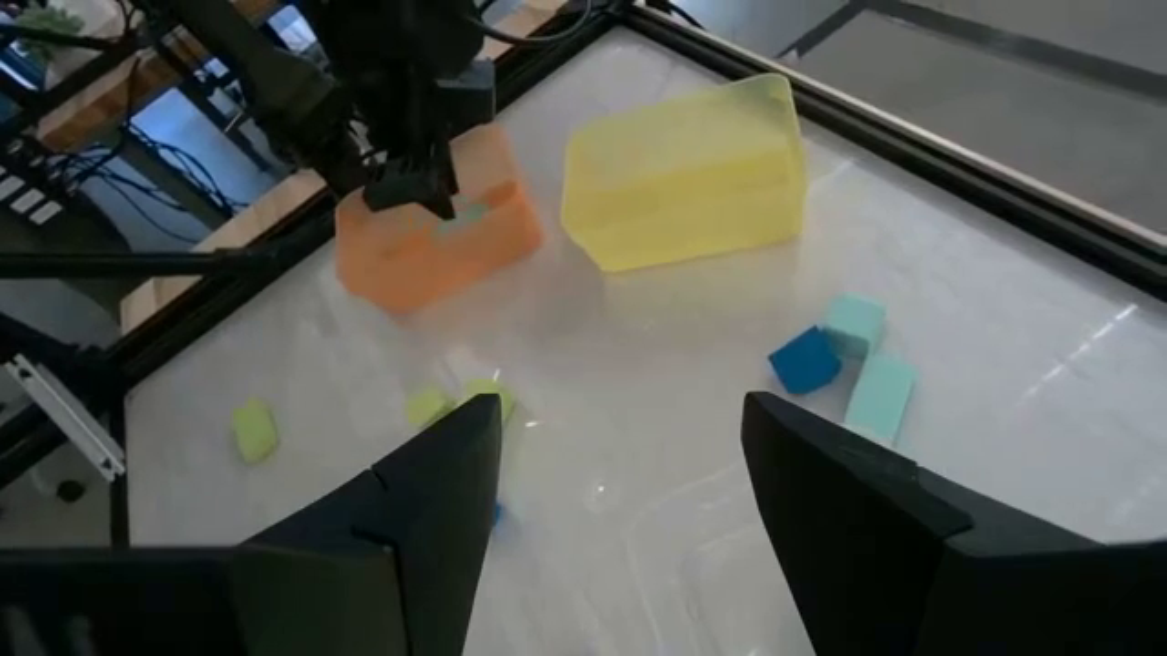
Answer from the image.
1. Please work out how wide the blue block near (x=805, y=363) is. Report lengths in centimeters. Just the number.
3.5
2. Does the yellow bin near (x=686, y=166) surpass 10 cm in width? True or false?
True.
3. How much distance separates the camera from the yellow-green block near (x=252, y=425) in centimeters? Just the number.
55.2
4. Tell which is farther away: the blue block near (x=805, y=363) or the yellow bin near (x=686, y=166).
yellow bin
